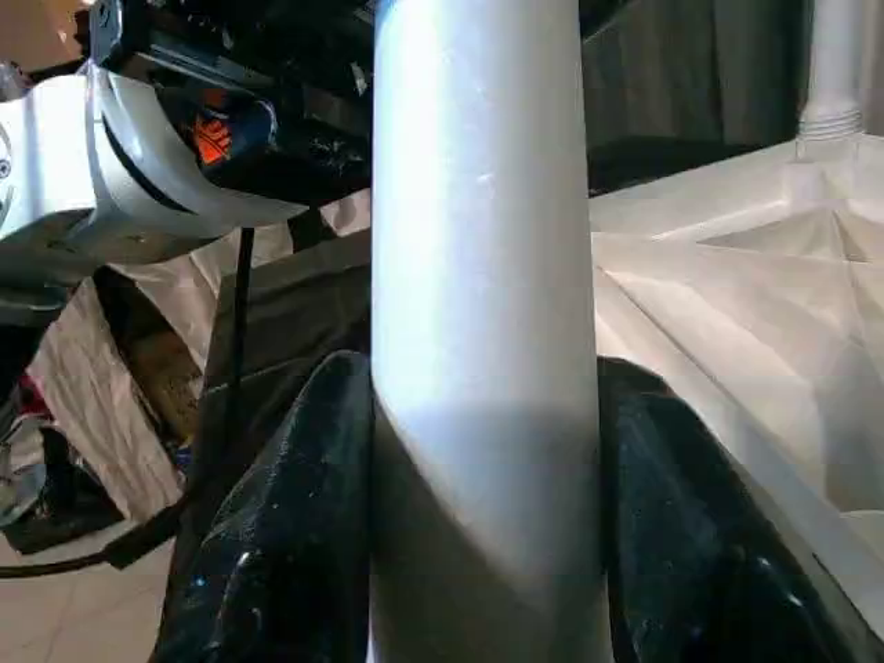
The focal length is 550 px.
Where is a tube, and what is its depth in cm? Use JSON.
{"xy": [489, 576], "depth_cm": 7.7}
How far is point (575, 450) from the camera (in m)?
0.083
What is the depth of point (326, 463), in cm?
7.2
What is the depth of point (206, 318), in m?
1.112
